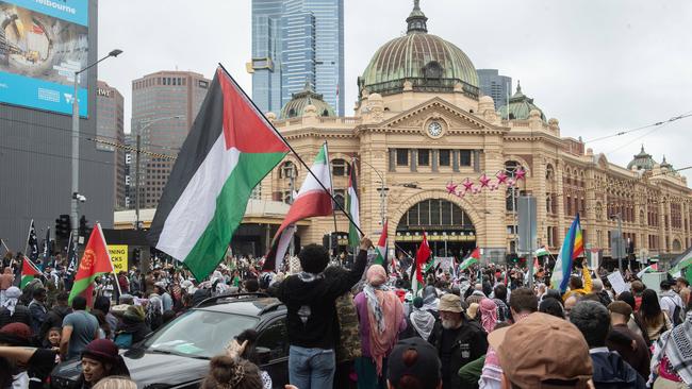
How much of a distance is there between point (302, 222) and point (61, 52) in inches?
1100

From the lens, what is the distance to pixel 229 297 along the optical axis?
30.3 feet

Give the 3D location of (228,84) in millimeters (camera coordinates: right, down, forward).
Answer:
(-1519, -1423, 9211)

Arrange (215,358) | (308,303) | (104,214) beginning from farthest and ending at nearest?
(104,214) → (308,303) → (215,358)

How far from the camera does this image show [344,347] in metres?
6.98

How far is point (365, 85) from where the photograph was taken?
71438 mm

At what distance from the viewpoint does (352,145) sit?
2527 inches

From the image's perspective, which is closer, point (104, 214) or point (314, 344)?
point (314, 344)

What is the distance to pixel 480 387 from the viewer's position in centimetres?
507

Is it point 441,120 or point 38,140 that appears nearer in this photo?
point 38,140

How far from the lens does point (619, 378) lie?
4441mm

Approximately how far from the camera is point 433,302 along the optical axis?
11258 millimetres

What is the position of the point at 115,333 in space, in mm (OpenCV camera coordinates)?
(-3034, 1829, 9391)

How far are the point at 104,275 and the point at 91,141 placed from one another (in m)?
24.7

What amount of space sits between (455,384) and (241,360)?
10.1 ft

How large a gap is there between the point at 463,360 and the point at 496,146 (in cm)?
5786

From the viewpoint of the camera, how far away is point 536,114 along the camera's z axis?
66.3 m

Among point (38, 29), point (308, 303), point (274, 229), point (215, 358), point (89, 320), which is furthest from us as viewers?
point (274, 229)

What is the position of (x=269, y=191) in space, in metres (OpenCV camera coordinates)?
(-7.10, -0.25, 66.50)

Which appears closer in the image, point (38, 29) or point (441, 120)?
point (38, 29)

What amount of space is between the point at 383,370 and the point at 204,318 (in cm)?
211

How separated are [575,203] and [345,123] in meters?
26.9

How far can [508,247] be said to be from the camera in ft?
207
